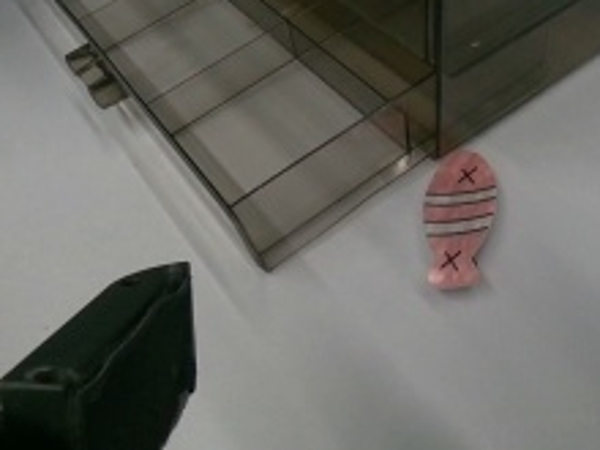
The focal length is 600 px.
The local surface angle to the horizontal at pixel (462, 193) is 3°.
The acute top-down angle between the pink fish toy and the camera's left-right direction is 80°.
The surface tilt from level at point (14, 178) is 0°.
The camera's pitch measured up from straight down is 38°.
